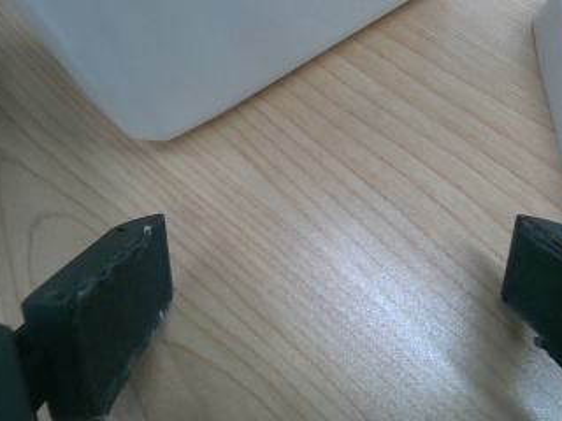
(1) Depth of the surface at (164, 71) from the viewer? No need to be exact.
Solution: 0.10 m
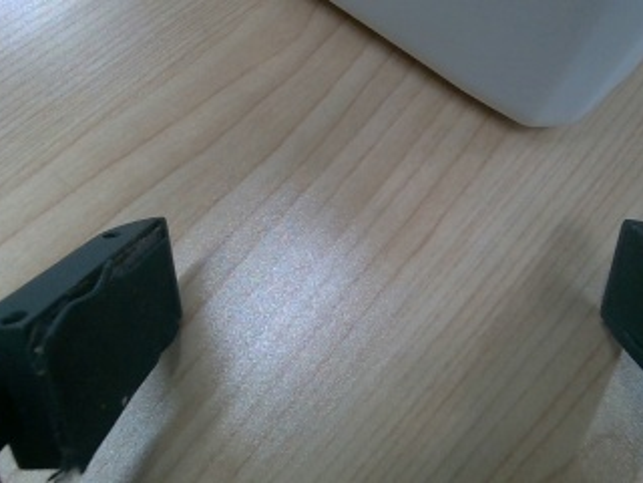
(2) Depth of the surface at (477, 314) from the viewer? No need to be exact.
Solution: 0.10 m
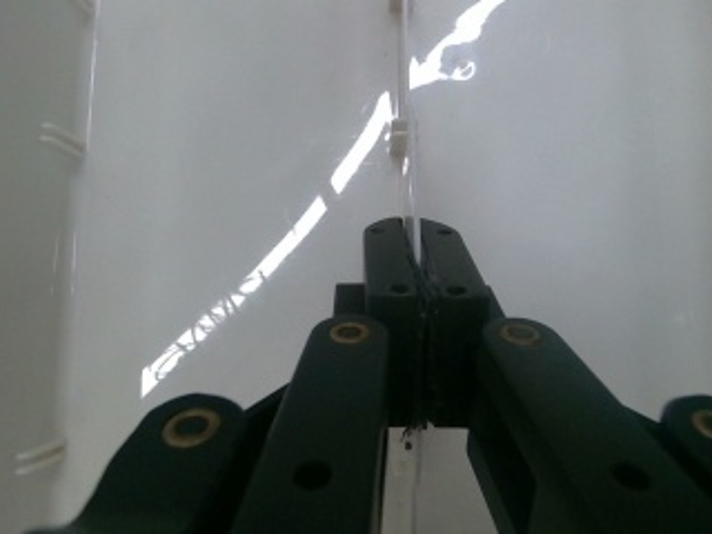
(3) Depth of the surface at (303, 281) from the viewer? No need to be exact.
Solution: 0.17 m
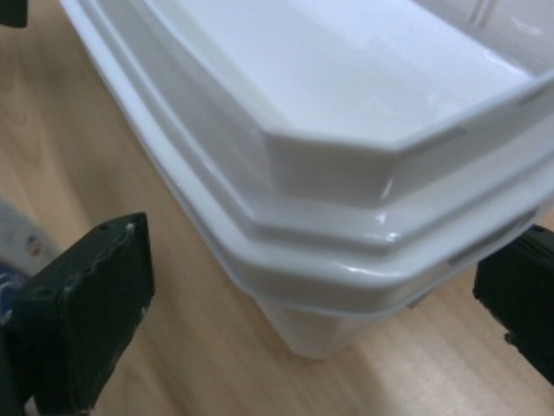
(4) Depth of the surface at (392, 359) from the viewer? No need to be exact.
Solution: 0.16 m
